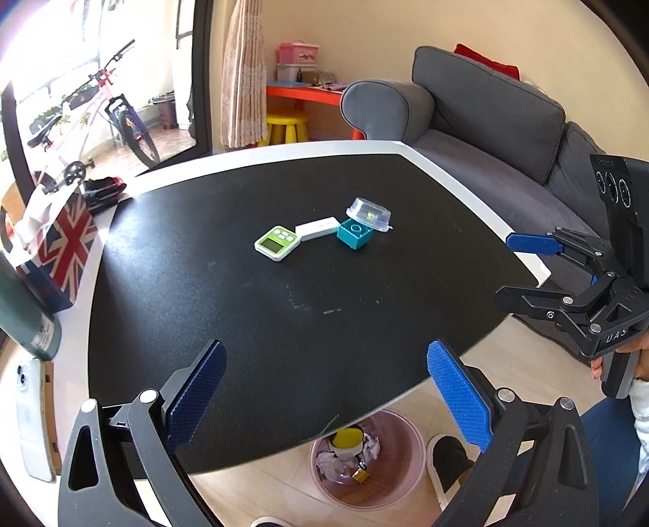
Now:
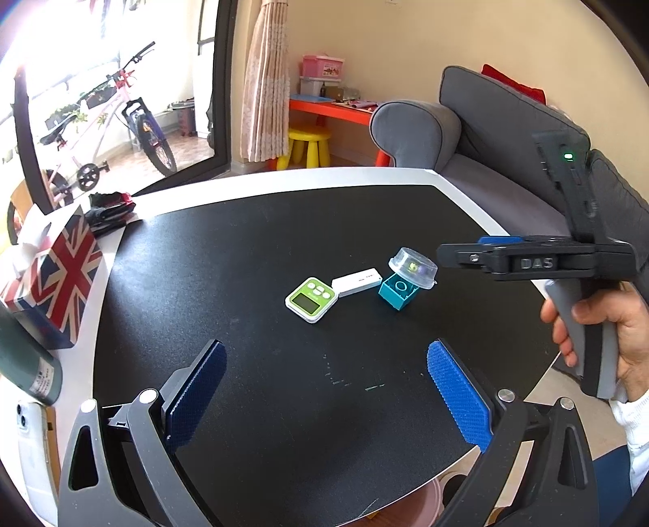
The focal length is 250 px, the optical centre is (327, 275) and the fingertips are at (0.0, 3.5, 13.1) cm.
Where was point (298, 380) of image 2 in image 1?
[264, 306]
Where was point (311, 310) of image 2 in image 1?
[276, 250]
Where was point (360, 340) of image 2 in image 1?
[320, 273]
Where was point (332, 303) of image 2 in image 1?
[294, 244]
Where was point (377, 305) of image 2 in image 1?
[336, 245]
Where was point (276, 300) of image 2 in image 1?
[246, 245]
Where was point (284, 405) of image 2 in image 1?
[252, 327]
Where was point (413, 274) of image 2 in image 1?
[368, 219]
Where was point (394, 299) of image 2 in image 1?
[350, 239]
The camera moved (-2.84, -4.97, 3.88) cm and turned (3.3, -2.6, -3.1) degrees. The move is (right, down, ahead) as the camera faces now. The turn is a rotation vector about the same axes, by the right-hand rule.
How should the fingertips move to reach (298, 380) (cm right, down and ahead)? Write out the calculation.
Same point in image 1: (264, 306)
Lens distortion: too large to triangulate
Depth ≈ 20.1 cm
Right of the camera ≈ -2.5 cm
Down from the camera ≈ 9.0 cm
From the fingertips = (right, down, depth) − fingertips = (-2.5, 9.0, 20.1) − (0.0, 3.5, 13.1) = (-2.5, 5.5, 7.0) cm
Between the fingers? no
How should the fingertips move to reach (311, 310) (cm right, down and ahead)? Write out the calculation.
Same point in image 1: (276, 250)
Lens distortion: small
With the camera's turn undone = (276, 250) rotated by (-3.3, 2.6, 3.1) degrees = (289, 262)
Parallax in y = 262 − 310 = -48 px
Pixels from centre = 262 − 275 = -13 px
Depth = (focal length × move down − pixels from centre × move ahead) / parallax = (250 × (-4.97) − (-13) × 3.88) / (-48) = (-1242.5 − (-50.44)) / (-48) = -1192.06 / (-48) = 24.8 cm
Right of the camera = (x − centre x) × depth / focal length = (311 − 327) × 24.8 / 250 = -1.6 cm
Down from the camera = (y − centre y) × depth / focal length = (310 − 275) × 24.8 / 250 = 3.5 cm
From the fingertips = (right, down, depth) − fingertips = (-1.6, 3.5, 24.8) − (0.0, 3.5, 13.1) = (-1.6, 0.0, 11.7) cm
Between the fingers? no
